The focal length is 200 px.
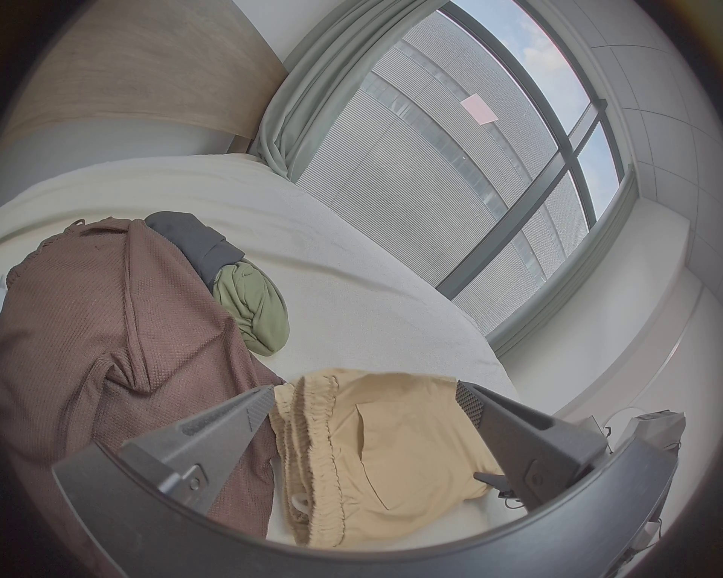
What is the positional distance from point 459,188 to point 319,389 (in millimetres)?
1397

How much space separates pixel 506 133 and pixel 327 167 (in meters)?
1.205

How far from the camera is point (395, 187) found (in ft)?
3.613

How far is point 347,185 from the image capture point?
1077 millimetres

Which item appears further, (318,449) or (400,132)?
(400,132)

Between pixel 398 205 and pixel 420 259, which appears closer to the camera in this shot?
pixel 398 205

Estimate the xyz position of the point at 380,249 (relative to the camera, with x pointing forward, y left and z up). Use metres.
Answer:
(1.095, -0.108, 0.225)

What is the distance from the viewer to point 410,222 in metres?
1.227

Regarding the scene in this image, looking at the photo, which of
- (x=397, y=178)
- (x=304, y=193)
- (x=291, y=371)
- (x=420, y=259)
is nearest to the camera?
(x=291, y=371)

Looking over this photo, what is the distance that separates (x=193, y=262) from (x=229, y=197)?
333 millimetres

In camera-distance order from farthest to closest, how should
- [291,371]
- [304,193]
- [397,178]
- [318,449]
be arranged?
[397,178] > [304,193] > [291,371] > [318,449]

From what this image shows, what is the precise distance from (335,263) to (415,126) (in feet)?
3.397

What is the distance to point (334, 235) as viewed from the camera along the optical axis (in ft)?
2.312

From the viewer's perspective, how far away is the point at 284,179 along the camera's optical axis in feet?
2.859

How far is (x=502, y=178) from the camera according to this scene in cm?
108.0

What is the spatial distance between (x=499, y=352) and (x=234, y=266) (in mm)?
2146

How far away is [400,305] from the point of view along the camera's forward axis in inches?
24.40

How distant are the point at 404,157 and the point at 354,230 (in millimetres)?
551

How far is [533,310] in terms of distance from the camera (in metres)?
1.368

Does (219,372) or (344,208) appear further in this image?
(344,208)

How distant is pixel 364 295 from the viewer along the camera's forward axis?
50.7 centimetres

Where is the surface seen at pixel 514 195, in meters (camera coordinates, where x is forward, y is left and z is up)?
(1.142, -1.153, 0.705)

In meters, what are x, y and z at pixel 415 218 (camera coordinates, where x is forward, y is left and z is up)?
(1.217, -0.358, 0.466)
